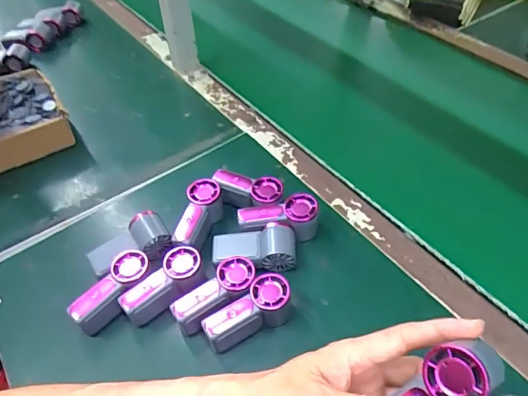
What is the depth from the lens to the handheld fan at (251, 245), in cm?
50.7
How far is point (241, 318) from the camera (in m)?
0.435
